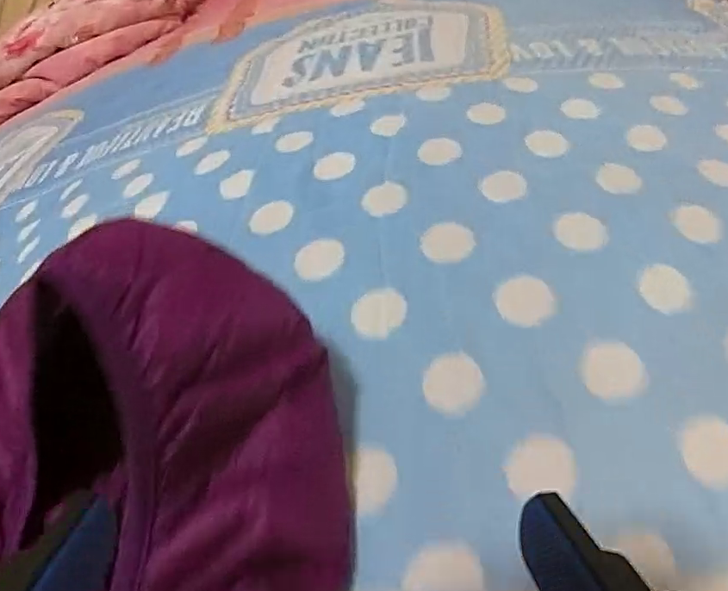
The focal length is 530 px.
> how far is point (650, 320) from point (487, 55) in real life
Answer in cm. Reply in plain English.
The Euclidean distance from point (487, 55) to point (650, 320) measures 32.9 centimeters.
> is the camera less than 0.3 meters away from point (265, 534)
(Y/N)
Y
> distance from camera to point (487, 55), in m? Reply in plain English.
From the lens, point (487, 55) is about 0.449 meters away.
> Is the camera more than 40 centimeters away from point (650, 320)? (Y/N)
N
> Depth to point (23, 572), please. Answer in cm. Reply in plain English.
The estimated depth of point (23, 572) from the camera is 6.5 centimeters.
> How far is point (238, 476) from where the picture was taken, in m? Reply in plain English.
Looking through the camera, point (238, 476) is about 0.171 meters away.
